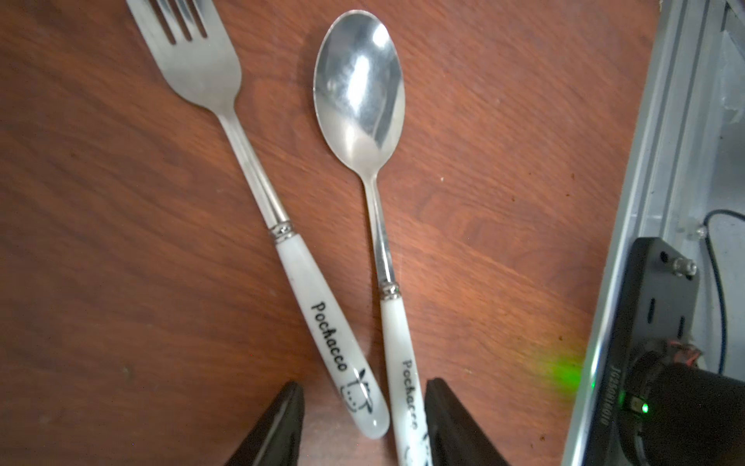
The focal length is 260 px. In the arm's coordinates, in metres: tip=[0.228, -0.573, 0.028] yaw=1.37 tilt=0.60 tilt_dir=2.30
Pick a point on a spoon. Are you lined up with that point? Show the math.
Spoon: at (358, 80)
Going straight down, the gripper lands at: (367, 385)
Gap right in the picture ~ -0.001 m
Gap up in the picture ~ 0.108 m
Picture right, in the arm's axes = (cos(yaw), sin(yaw)) = (cos(1.37), sin(1.37)) = (0.199, 0.980)
Picture up, in the arm's axes = (-sin(yaw), cos(yaw)) = (-0.980, 0.199)
Move = gap right * picture right + gap up * picture up = -0.001 * (0.199, 0.980) + 0.108 * (-0.980, 0.199) = (-0.106, 0.021) m
New position = tip + move = (0.228, -0.573) + (-0.106, 0.021) = (0.122, -0.552) m
Distance to move = sqrt((-0.106)**2 + 0.021**2) = 0.108 m
Lined up (within 0.02 m)? 0.108 >= 0.02, so no
